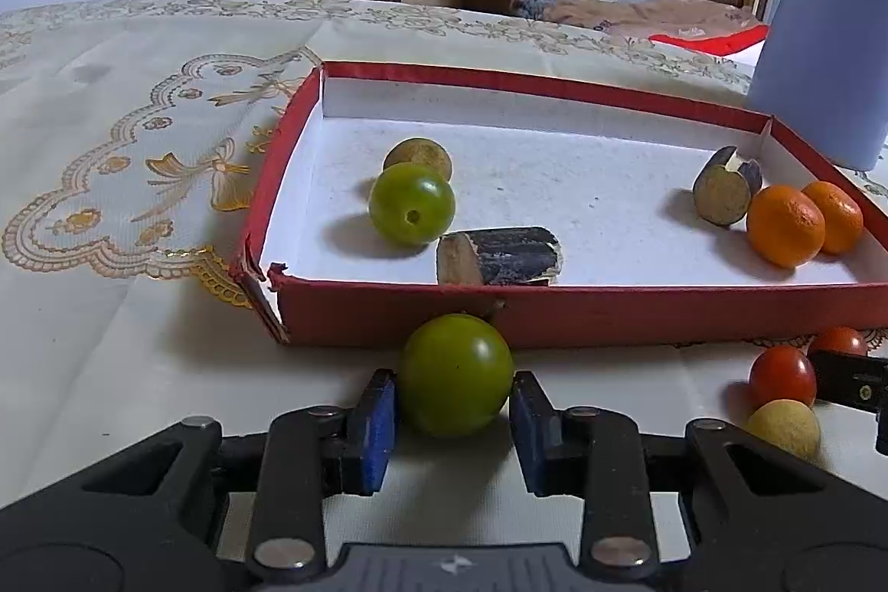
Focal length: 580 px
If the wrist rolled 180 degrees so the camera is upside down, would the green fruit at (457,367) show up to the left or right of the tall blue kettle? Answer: right
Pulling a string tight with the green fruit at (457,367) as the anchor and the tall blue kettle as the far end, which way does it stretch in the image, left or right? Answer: right
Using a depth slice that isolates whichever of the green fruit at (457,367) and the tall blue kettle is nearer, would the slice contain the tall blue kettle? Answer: no
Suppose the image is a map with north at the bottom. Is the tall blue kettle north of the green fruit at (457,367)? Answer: no
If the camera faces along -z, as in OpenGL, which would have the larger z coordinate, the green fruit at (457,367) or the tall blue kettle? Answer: the green fruit
